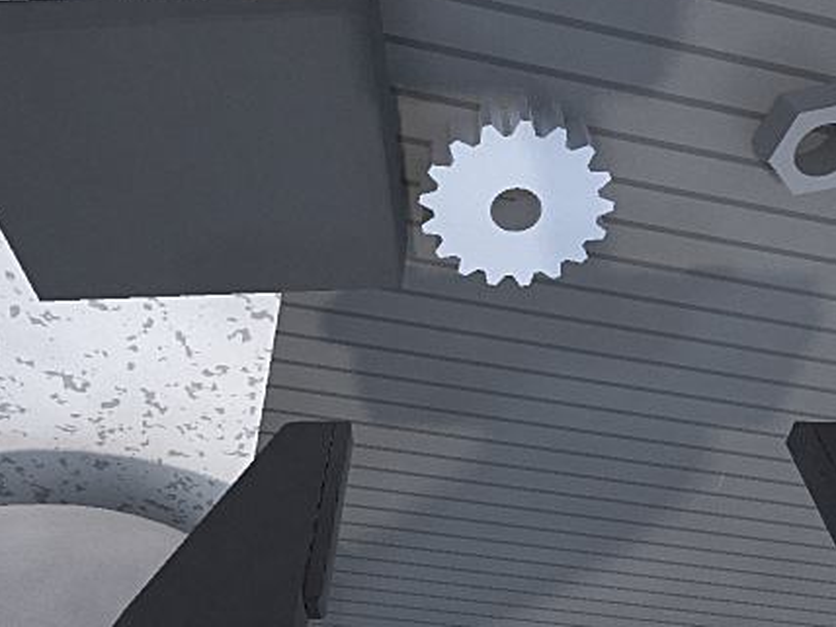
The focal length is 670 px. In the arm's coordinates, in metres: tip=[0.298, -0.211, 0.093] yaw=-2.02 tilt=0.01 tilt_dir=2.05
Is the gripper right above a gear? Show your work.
Gear: at (508, 163)
Where the gripper would land: (538, 230)
Error right in the image ~ -0.008 m
Error up in the image ~ 0.016 m
Image right, in the arm's axes = (cos(yaw), sin(yaw)) = (cos(-2.02), sin(-2.02)) = (-0.434, -0.901)
Image up, in the arm's axes = (-sin(yaw), cos(yaw)) = (0.901, -0.434)
Move = error right * image right + error up * image up = -0.008 * (-0.434, -0.901) + 0.016 * (0.901, -0.434) = (0.018, 0.000) m
Target = tip + move = (0.298, -0.211) + (0.018, 0.000) = (0.316, -0.211) m
Length of the move = sqrt(0.018**2 + 0.000**2) = 0.018 m
Lined up (within 0.02 m)? 0.018 < 0.02, so yes
